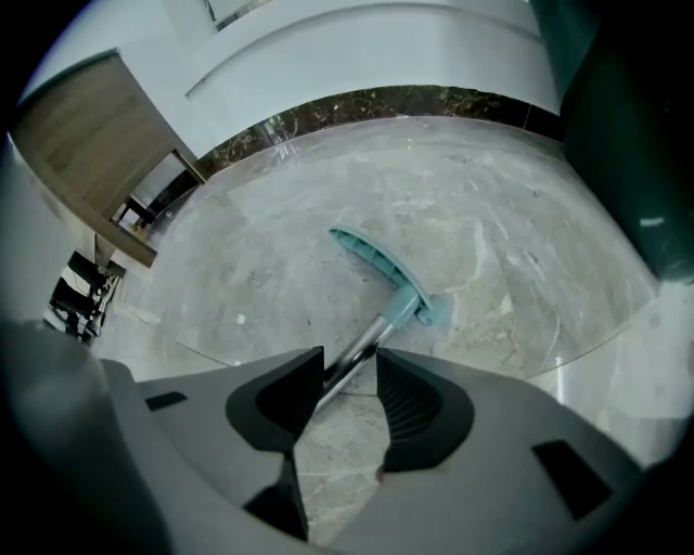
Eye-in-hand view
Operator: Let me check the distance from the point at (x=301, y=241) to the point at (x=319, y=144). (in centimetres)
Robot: approximately 33.7 cm
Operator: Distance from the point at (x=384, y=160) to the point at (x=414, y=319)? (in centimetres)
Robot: approximately 27.1 cm
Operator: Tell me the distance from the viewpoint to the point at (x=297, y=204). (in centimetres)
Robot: approximately 24.0 cm
